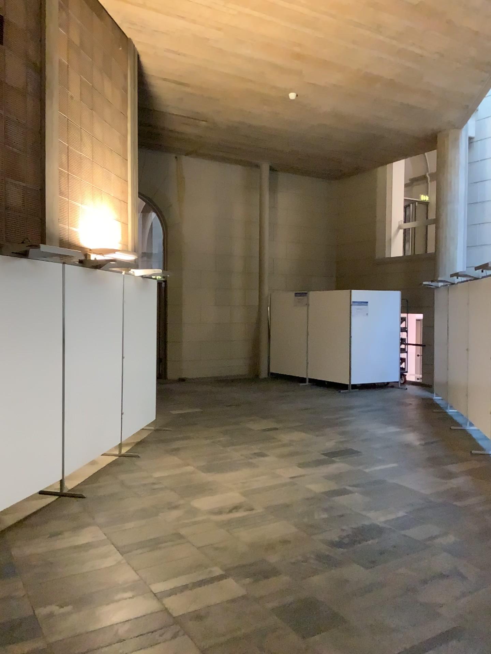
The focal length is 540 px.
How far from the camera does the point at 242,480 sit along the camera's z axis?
189 inches

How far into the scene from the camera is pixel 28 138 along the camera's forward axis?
4.44 m

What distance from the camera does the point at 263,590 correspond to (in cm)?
299

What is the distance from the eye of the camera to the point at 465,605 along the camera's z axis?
289 centimetres

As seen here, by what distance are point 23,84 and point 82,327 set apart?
2041 millimetres

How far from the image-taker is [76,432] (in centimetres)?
474

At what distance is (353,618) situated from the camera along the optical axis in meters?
2.75

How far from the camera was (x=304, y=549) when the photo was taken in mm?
3496

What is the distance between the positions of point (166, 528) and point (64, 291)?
205 cm

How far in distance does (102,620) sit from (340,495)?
2.31 meters

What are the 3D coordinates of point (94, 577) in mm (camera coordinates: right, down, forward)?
(-858, 1476, 3113)

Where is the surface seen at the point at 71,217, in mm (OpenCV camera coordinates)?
(-1575, -937, 4953)

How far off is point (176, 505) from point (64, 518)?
0.83 m

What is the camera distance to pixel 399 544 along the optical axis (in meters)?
3.58

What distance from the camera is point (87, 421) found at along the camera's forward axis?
4941 millimetres

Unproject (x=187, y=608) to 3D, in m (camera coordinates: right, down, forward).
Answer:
(-0.30, 1.49, 2.81)
